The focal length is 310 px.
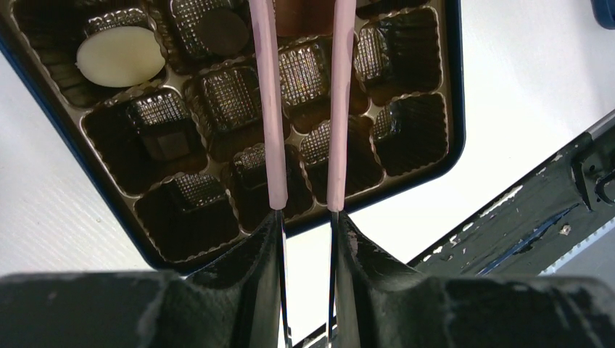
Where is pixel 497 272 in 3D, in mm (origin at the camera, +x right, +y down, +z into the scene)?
(183, 96, 306)

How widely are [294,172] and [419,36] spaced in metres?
0.10

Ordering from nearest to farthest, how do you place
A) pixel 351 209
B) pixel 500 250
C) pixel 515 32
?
pixel 351 209, pixel 515 32, pixel 500 250

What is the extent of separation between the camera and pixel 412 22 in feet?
0.55

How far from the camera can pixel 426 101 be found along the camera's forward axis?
0.18 metres

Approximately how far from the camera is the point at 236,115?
0.616 ft

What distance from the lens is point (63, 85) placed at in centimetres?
12.9

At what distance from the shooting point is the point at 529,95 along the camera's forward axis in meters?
0.25

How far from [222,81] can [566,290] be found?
178 millimetres

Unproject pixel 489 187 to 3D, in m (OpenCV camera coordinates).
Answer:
(0.154, 0.011, 0.270)

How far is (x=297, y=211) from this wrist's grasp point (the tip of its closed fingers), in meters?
0.02

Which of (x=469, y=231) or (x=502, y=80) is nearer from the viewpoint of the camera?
(x=502, y=80)

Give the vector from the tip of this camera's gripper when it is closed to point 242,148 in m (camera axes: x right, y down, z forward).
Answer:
(-0.035, -0.033, 0.015)

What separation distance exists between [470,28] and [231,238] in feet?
0.69

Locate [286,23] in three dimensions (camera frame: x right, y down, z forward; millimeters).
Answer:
(-9, -54, 111)

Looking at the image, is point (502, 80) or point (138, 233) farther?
point (502, 80)

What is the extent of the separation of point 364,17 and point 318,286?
0.20 m

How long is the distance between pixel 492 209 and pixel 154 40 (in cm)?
28.7

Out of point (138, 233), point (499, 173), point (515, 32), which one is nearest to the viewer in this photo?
point (138, 233)

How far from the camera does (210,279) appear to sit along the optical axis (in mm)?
69

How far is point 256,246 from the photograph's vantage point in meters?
0.10

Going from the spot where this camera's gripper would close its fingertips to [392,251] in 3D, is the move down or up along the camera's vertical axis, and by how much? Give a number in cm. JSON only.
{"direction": "down", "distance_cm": 4.6}

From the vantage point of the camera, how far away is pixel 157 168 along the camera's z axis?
16.3cm

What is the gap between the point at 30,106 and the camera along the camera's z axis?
0.17 meters

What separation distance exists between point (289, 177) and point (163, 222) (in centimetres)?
7.3

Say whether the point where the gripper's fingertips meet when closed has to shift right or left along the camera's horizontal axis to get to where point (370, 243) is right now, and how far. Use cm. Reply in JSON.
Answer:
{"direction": "right", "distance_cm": 2.0}
